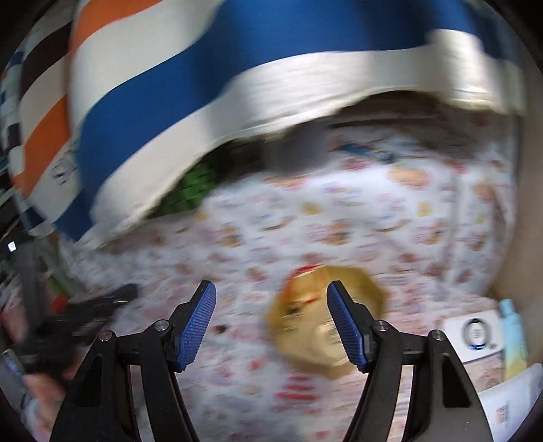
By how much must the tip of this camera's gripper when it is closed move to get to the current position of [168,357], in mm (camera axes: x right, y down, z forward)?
(-38, 10, -71)

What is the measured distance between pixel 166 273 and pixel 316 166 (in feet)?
1.037

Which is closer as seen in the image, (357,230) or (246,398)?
(246,398)

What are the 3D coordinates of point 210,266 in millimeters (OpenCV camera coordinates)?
(-93, 57, 305)

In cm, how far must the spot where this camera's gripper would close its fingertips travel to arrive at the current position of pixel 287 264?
14.3

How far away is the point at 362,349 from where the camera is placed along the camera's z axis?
0.063m

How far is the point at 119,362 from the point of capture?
52 mm

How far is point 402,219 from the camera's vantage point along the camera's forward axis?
19.3 cm

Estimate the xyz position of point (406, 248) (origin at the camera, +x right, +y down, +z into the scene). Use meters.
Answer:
(0.165, 0.023, 0.216)

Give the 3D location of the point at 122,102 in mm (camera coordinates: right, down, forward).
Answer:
(-125, -106, 116)

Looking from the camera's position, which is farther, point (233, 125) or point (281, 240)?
point (281, 240)

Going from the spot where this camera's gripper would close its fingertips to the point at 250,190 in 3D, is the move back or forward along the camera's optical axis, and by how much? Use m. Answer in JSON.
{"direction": "forward", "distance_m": 0.090}

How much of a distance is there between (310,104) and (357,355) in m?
0.139

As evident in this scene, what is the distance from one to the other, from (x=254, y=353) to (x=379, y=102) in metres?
0.377

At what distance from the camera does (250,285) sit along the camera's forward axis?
295mm

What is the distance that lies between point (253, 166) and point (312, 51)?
0.180 meters

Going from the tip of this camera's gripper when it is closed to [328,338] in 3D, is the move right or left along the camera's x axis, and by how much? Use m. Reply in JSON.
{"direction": "right", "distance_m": 0.059}

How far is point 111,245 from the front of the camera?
1.114 ft

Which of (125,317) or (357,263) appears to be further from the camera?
(125,317)

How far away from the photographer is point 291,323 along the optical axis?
224 millimetres

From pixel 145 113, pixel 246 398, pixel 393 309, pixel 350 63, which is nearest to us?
pixel 350 63

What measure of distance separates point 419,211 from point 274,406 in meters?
0.248

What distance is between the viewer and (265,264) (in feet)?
0.910

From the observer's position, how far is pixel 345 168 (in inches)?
7.79

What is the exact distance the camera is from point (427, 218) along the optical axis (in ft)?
0.612

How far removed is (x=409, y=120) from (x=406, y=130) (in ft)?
0.064

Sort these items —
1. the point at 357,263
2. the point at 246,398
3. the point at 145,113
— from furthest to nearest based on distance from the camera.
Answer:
the point at 357,263
the point at 246,398
the point at 145,113
